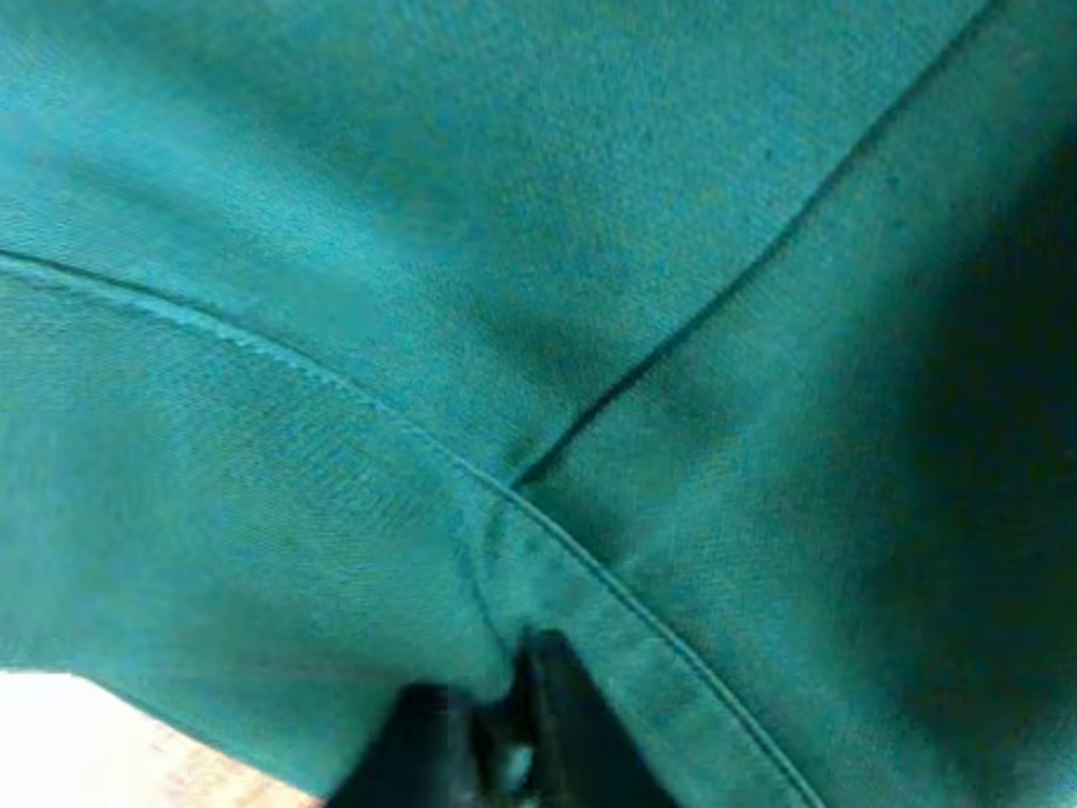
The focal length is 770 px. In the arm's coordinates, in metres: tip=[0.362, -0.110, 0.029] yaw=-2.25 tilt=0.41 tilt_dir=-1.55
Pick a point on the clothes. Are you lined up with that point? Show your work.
Clothes: at (474, 241)
Spot straight below the gripper: (481, 609)
Error right in the image ~ -0.001 m
Error up in the image ~ 0.052 m
Image right, in the arm's axes = (cos(yaw), sin(yaw)) = (cos(-2.25), sin(-2.25)) = (-0.628, -0.778)
Image up, in the arm's axes = (-sin(yaw), cos(yaw)) = (0.778, -0.628)
Move = error right * image right + error up * image up = -0.001 * (-0.628, -0.778) + 0.052 * (0.778, -0.628) = (0.041, -0.032) m
Goal = tip + move = (0.362, -0.110) + (0.041, -0.032) = (0.403, -0.142) m
Length of the move = sqrt(0.041**2 + (-0.032)**2) = 0.052 m
Lined up (within 0.02 m)? 0.052 >= 0.02, so no
